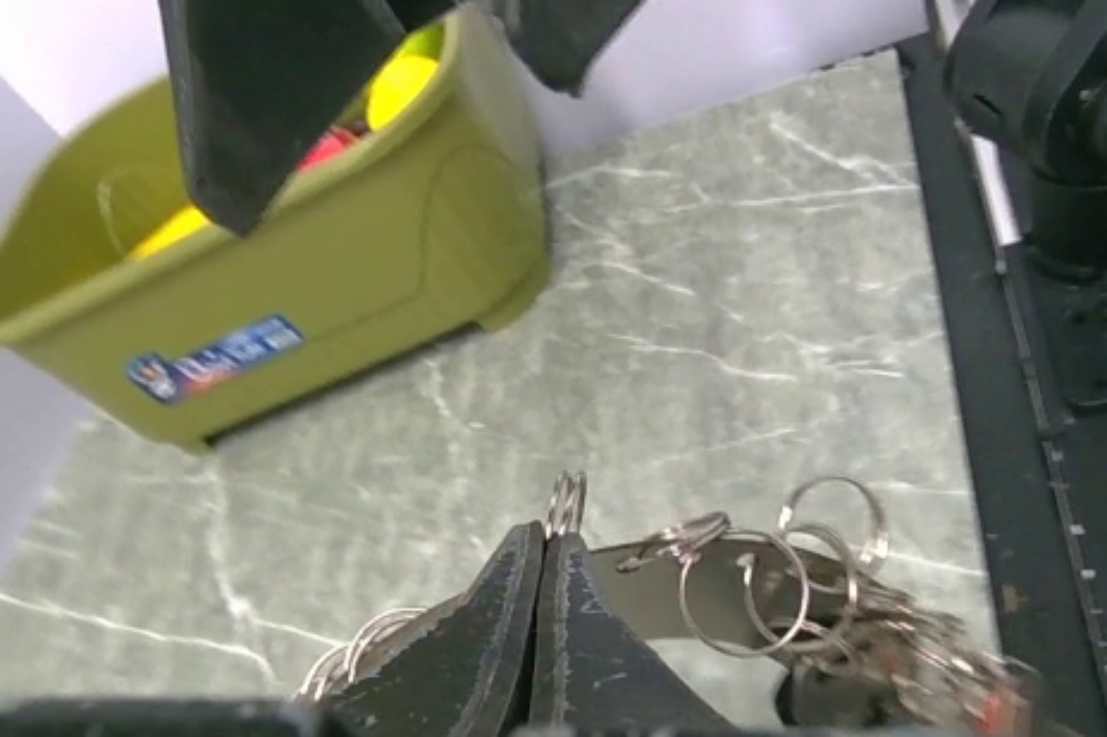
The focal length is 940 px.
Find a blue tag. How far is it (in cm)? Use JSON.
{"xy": [170, 378], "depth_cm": 61.4}
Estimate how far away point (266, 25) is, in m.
0.191
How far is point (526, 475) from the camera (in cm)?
54.0
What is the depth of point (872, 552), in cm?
41.8
